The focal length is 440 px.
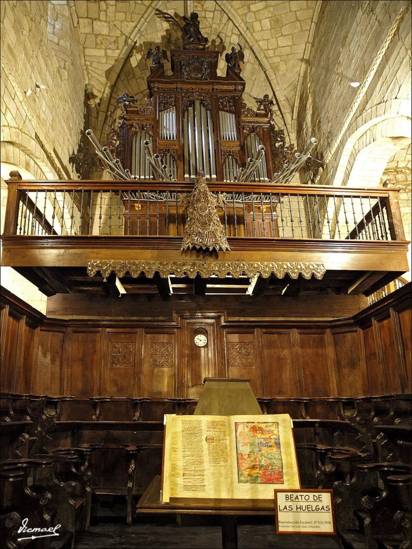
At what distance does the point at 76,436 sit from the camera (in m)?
5.93

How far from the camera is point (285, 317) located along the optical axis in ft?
24.3

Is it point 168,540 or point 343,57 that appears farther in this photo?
point 343,57

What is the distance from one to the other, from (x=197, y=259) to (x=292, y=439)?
305 cm

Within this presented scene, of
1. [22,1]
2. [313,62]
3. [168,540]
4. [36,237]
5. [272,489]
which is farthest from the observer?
[313,62]

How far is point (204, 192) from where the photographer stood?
5.50 m

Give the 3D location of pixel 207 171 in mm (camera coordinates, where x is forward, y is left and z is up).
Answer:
(8070, -25, 1910)

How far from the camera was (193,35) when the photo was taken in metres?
9.79

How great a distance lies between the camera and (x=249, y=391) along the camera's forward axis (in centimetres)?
407

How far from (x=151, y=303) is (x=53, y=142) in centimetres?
341

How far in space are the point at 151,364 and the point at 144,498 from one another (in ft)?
14.0

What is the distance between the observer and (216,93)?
923 centimetres

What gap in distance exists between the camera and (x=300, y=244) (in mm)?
5660

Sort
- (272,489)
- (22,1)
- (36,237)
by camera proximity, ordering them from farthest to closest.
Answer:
(22,1), (36,237), (272,489)

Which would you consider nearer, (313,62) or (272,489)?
(272,489)

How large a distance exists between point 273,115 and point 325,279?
609cm

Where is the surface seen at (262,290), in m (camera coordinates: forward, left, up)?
(6.87, -0.88, -0.25)

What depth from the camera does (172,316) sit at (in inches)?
282

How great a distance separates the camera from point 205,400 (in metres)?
3.93

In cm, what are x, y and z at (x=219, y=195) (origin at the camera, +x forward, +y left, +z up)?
(581, -17, 105)

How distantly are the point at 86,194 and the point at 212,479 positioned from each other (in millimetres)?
7773

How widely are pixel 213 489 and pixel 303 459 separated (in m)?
3.84

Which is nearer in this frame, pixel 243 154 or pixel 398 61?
pixel 398 61
